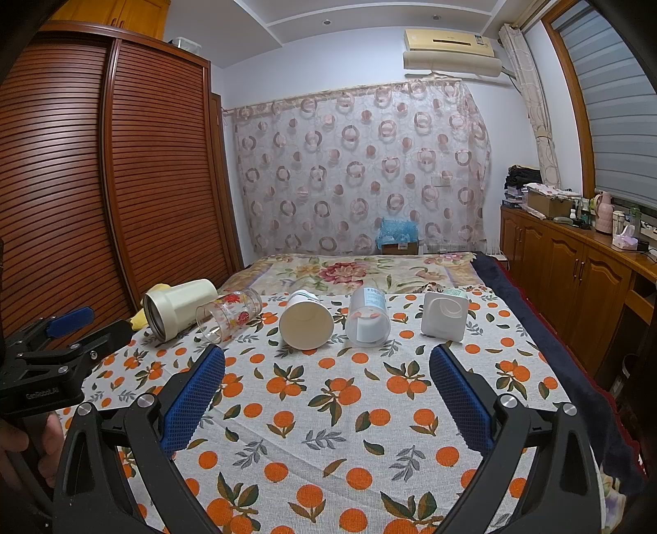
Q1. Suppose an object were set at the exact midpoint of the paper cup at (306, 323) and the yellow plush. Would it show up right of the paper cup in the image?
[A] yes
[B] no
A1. B

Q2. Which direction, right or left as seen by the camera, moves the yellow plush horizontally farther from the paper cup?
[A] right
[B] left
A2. B

